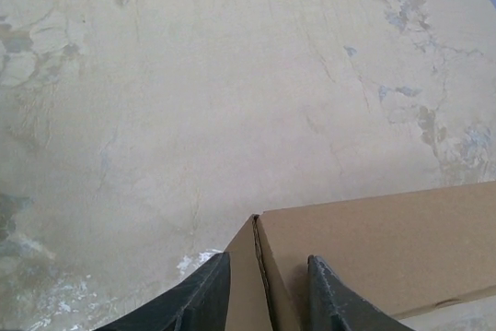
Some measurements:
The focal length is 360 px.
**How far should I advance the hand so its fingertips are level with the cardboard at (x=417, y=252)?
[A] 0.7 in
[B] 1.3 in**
[A]

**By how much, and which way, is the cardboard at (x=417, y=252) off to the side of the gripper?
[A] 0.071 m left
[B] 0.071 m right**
[B]

